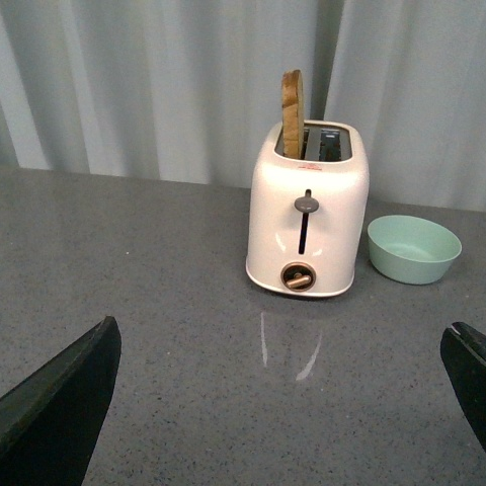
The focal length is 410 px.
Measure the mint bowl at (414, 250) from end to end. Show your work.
Actual span ≈ 11.2 cm
Opposite edges: (368, 244), (456, 256)
Span in pixels = sqrt((456 - 368)^2 + (256 - 244)^2) = 89 px
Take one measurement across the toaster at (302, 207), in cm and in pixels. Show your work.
Actual span ≈ 12.1 cm
Opposite edges: (250, 201), (363, 214)
Span in pixels = sqrt((363 - 250)^2 + (214 - 201)^2) = 114 px
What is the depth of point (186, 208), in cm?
69.9
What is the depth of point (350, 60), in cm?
61.1
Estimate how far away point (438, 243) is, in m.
0.565
